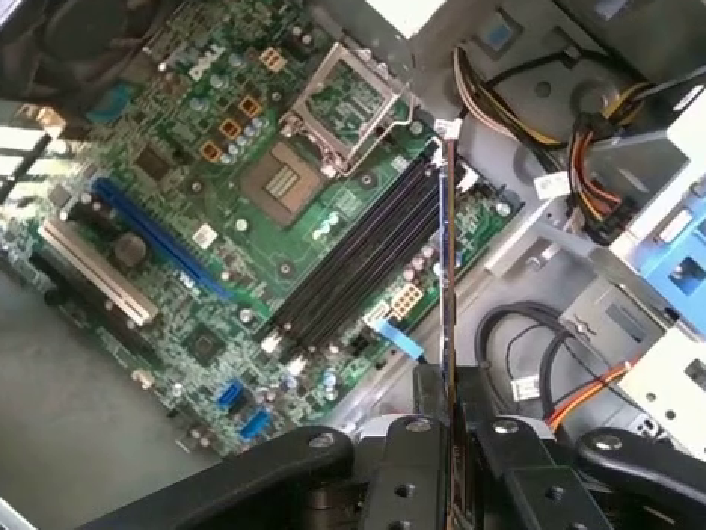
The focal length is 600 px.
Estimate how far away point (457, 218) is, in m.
0.364
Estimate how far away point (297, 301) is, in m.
0.366
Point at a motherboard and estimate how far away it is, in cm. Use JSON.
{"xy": [236, 227], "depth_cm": 36.9}
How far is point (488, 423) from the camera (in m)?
0.123
